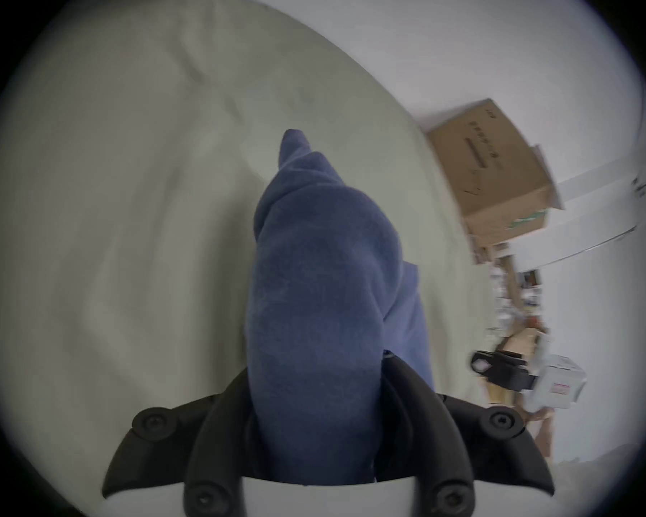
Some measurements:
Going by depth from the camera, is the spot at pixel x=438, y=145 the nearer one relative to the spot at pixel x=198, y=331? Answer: No
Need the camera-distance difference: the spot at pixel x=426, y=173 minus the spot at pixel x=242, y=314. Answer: Around 42.4 cm
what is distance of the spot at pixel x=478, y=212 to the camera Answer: Around 72.5 cm
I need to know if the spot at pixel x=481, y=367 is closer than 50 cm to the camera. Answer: Yes
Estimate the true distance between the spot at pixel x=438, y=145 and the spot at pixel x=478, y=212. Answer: Around 47.1 cm
